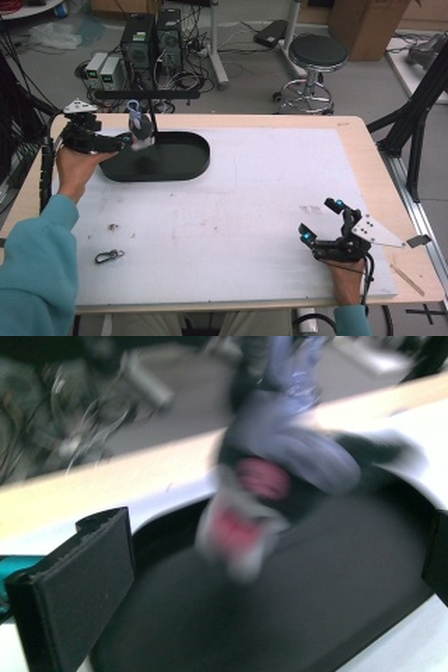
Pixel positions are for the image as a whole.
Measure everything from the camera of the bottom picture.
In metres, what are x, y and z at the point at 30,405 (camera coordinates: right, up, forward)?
(-0.715, 0.366, 1.170)

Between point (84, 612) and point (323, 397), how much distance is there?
72.36 inches

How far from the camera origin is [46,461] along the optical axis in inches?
48.19

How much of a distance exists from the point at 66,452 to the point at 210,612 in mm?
1234

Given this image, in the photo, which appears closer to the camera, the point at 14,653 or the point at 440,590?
the point at 440,590

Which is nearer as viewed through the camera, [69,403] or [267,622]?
[267,622]

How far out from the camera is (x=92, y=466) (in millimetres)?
345

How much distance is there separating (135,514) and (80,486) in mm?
77

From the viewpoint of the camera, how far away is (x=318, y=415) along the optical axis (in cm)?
42.5

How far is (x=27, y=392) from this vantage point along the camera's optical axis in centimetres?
113.6

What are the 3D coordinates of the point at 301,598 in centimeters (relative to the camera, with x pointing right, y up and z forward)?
(6.0, -7.3, 23.0)

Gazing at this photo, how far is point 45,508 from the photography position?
302mm

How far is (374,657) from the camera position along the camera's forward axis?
20.3 cm

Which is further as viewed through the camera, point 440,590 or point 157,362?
point 157,362

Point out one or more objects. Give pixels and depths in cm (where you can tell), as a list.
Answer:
- tray (315, 609): 22.4 cm
- blurred toy (269, 481)

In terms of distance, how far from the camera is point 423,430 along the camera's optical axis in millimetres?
381

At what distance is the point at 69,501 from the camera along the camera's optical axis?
12.13 inches

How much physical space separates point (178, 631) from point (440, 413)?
1.479 feet
